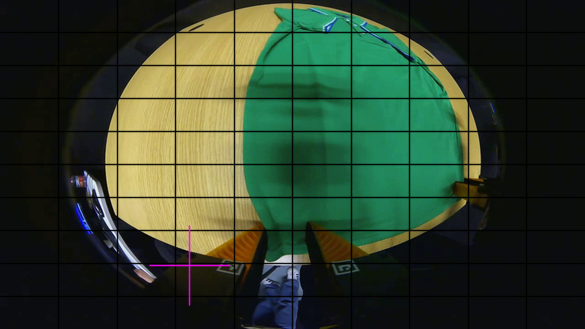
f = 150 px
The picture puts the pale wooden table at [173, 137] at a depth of 0.128 meters.
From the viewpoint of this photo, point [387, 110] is 0.138 meters away.
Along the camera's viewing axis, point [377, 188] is 0.140 meters out.
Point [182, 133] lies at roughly 0.129 meters from the camera.
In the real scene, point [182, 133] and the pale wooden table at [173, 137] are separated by 0.015 meters, point to point.
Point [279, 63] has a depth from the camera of 0.131 meters.
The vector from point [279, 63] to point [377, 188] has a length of 0.199 meters.
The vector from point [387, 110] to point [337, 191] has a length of 0.128 meters.
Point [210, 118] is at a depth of 0.131 meters.
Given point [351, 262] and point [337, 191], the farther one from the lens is point [337, 191].
